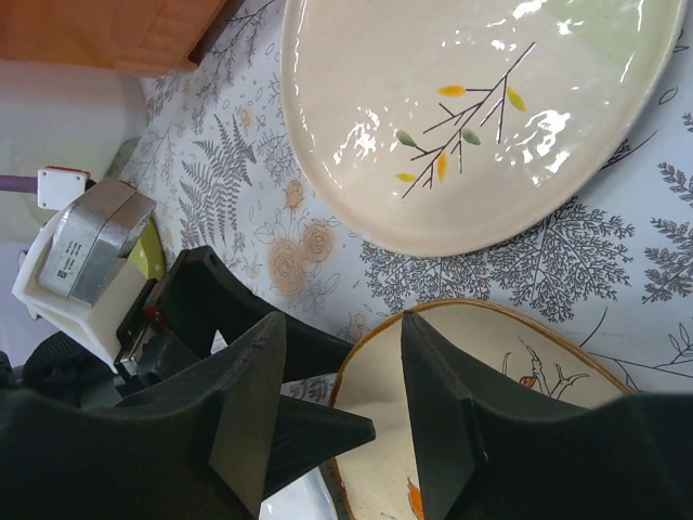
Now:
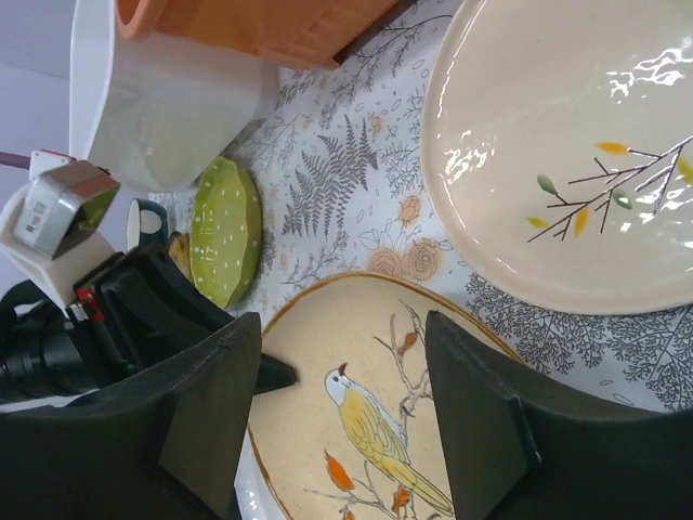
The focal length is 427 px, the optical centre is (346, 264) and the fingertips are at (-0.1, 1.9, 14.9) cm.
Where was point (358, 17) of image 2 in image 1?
[203, 12]
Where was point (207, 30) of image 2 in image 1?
[32, 46]
